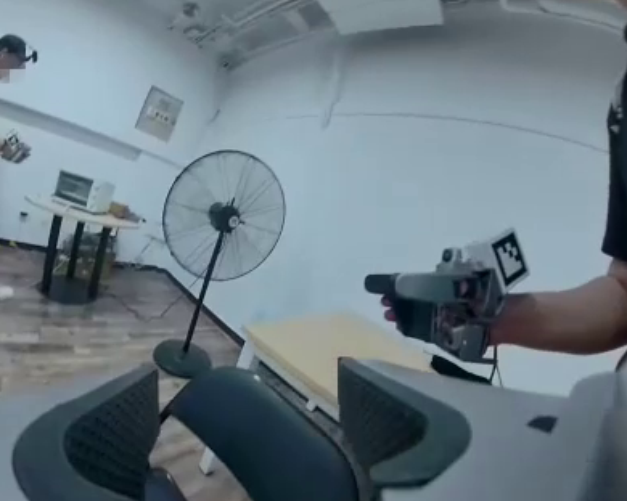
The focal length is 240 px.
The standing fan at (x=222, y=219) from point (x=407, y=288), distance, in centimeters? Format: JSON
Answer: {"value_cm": 126}
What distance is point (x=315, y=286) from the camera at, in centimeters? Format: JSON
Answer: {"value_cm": 184}
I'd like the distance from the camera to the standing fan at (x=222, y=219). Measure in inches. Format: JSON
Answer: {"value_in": 53}
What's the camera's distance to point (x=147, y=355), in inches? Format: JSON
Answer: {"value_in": 52}
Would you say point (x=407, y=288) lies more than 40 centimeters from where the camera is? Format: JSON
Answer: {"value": false}
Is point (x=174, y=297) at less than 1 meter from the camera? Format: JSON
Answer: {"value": false}
